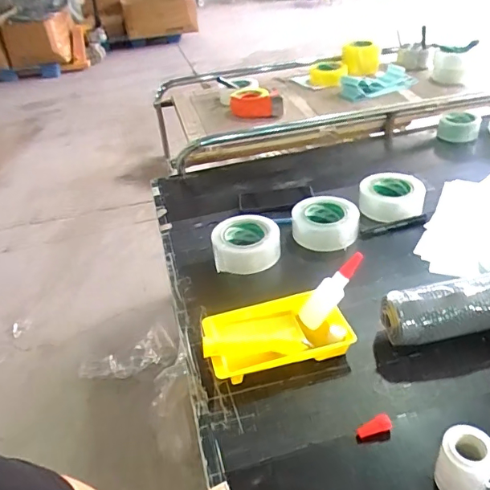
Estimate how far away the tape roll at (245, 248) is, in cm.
88.2
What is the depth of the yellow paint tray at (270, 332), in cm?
68.6
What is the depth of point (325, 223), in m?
0.892
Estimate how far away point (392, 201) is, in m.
0.944
